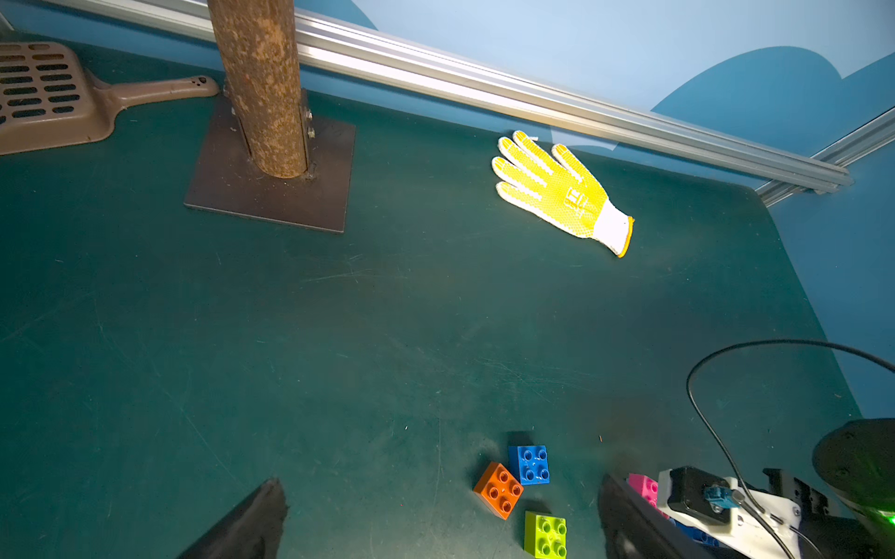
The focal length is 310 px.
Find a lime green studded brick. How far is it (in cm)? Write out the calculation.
Pixel: (545, 528)
Endpoints: (525, 535), (565, 535)
Span in the image = 565 - 525 = 40 px
True span ≈ 3.7 cm
Depth = focal length · true span / span in the image = 310 · 3.7 / 40 = 28.7 cm
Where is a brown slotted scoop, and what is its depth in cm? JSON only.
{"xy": [72, 121], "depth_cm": 27.4}
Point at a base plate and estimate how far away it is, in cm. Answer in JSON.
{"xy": [231, 187], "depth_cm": 31.1}
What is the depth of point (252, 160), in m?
0.326
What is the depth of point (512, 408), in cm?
32.4
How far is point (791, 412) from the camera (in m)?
0.447
